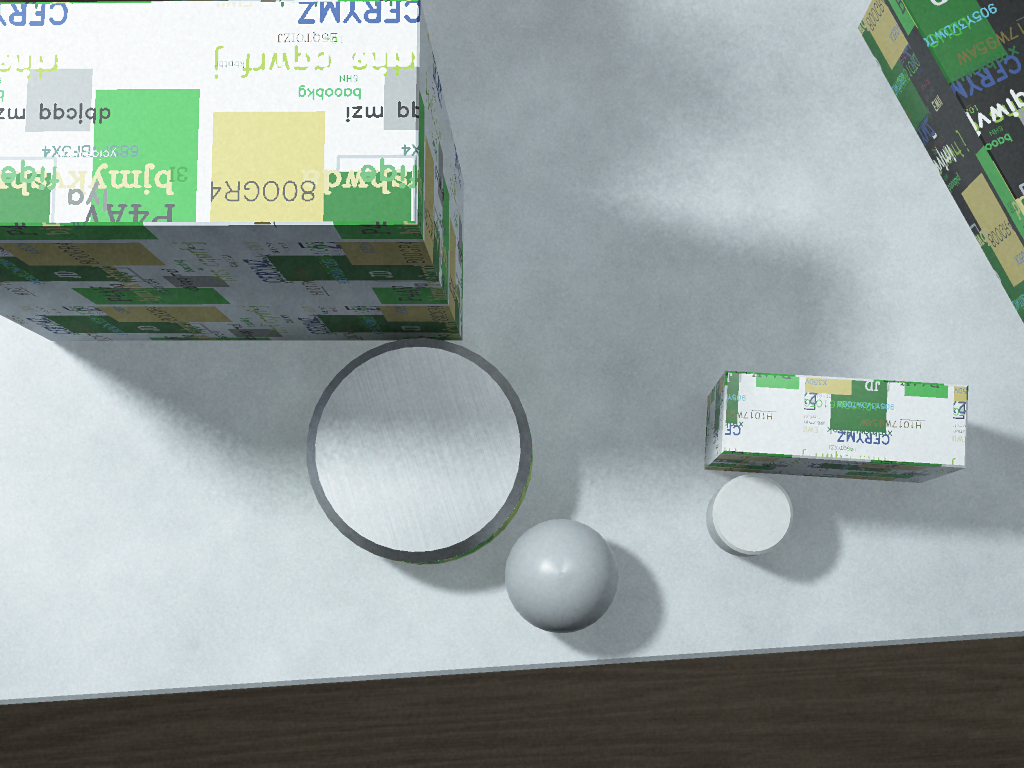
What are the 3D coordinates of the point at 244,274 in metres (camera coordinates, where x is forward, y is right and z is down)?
(0.510, -0.085, -0.035)

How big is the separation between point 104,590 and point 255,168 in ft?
0.816

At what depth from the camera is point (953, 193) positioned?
63.6 centimetres

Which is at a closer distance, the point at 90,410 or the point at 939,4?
the point at 939,4

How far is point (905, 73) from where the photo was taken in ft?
2.043

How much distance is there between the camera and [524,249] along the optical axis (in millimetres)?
642

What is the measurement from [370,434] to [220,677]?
0.116m

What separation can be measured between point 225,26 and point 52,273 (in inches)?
4.34

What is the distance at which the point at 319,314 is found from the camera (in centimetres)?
58.1

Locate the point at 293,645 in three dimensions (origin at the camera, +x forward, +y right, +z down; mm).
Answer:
(623, -85, 102)

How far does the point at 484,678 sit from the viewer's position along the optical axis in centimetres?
145.6

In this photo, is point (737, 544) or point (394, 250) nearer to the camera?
point (394, 250)

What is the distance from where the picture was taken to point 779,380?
0.559 meters

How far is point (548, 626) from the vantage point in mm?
591

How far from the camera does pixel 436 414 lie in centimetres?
59.9

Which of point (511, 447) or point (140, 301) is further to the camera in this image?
point (511, 447)

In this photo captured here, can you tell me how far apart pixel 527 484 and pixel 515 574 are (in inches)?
1.55
